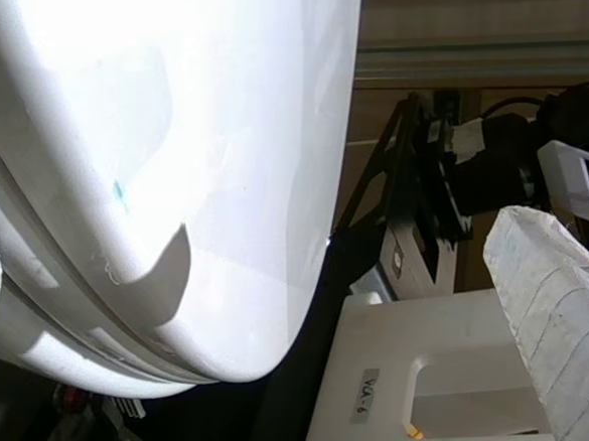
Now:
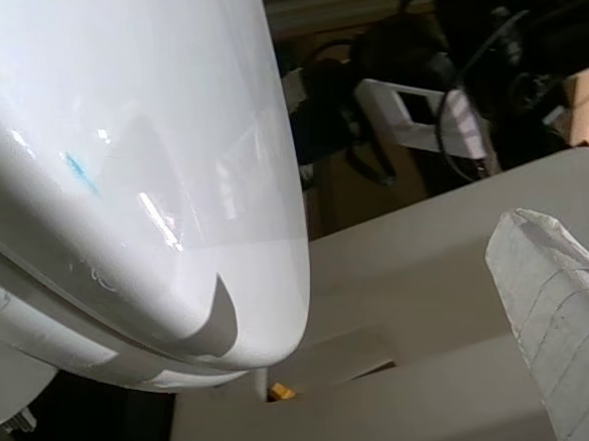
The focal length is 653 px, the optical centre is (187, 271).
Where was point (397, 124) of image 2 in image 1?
[576, 193]
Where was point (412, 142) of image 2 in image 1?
[588, 214]
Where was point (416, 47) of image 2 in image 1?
out of view
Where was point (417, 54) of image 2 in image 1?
out of view
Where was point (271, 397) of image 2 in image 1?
[413, 433]
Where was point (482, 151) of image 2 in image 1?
out of view
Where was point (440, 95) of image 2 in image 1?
out of view
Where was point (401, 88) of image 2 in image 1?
out of view
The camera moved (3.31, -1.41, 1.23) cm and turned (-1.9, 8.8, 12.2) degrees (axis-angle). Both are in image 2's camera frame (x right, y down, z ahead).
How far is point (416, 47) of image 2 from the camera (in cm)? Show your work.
In image 1: out of view, so can't triangulate
Depth ≈ 54.6 cm
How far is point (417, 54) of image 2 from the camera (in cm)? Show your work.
In image 1: out of view, so can't triangulate
Depth ≈ 54.4 cm
